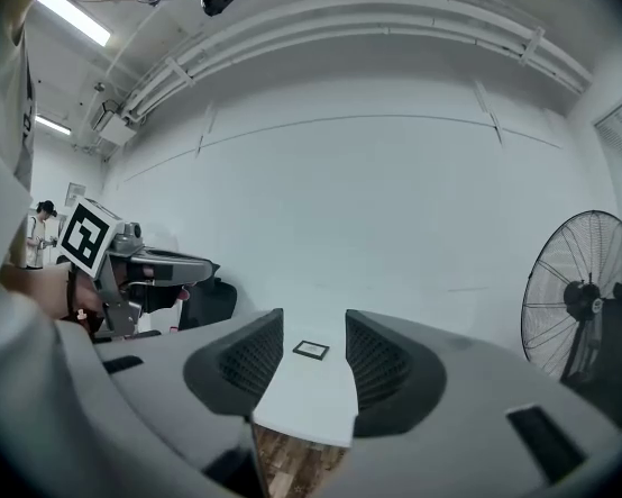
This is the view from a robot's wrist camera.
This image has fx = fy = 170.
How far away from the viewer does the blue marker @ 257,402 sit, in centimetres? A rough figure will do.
not found
